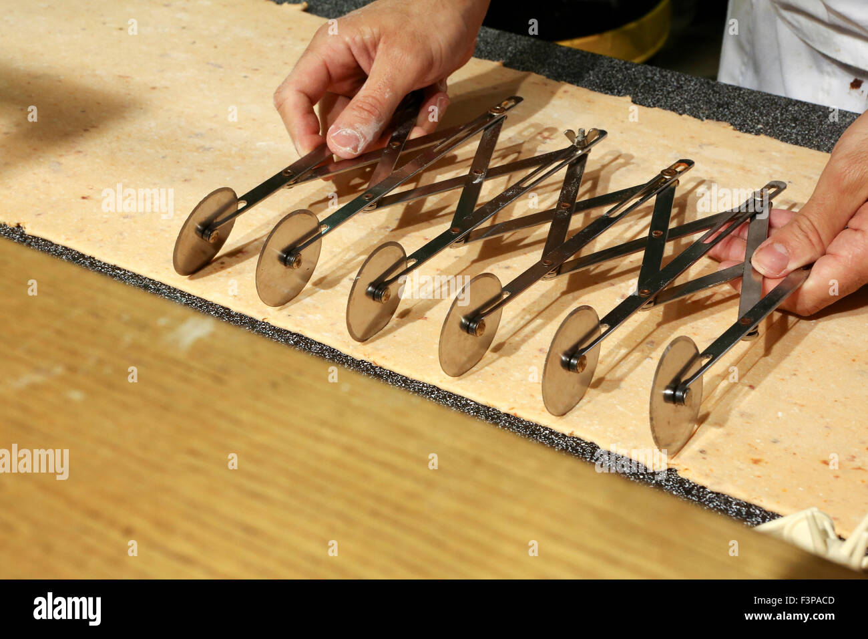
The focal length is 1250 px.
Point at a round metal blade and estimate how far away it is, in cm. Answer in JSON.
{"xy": [668, 412], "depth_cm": 56.2}
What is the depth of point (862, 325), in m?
0.655
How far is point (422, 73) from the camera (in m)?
0.793
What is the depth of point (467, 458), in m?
0.398
